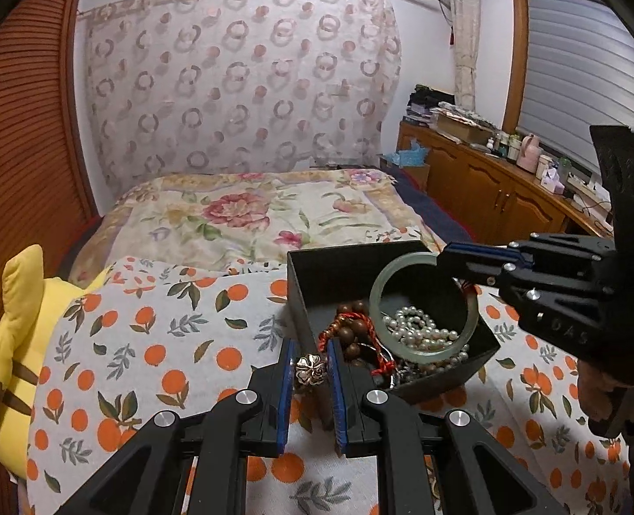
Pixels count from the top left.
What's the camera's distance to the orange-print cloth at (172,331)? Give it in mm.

Roughly 207 millimeters.

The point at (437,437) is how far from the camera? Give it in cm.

Roughly 6.1 centimeters.

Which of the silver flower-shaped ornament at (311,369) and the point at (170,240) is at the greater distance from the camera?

I think the point at (170,240).

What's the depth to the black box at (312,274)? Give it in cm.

The camera is 22.4 centimeters from the black box at (312,274).

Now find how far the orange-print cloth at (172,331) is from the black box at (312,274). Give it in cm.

approx 13.4 centimeters

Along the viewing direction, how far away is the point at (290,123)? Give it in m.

Its depth is about 1.795 meters.

